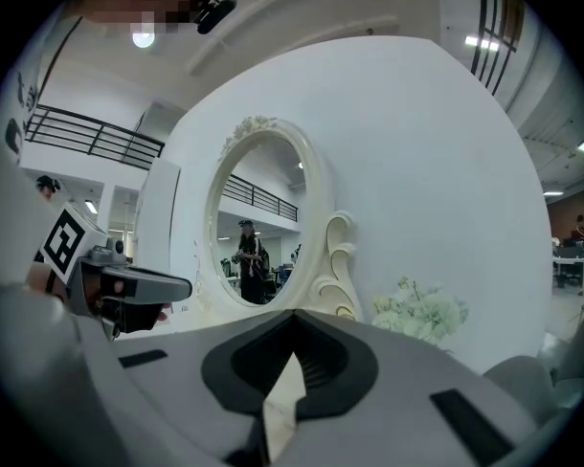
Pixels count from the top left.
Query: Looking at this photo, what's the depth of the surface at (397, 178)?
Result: 248 mm
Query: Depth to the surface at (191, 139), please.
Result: 950 mm
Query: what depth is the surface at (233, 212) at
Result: 517 mm
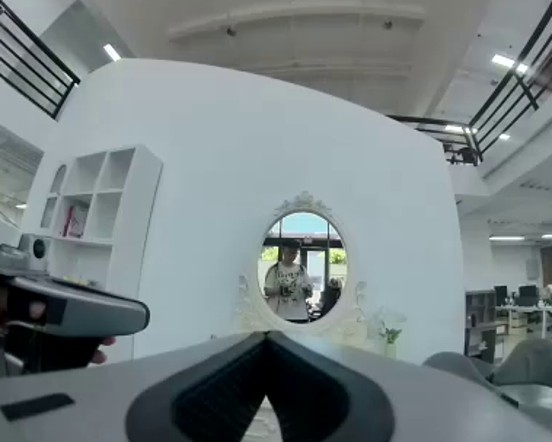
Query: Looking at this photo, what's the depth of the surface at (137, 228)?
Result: 1217 mm
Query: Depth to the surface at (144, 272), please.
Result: 1211 mm
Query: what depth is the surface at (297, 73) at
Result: 4634 mm
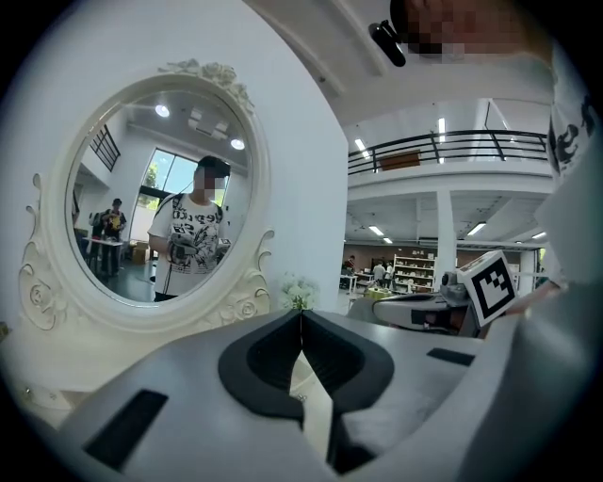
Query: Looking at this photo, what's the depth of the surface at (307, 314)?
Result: 97 mm
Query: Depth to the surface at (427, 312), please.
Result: 129 mm
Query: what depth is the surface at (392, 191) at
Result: 2298 mm
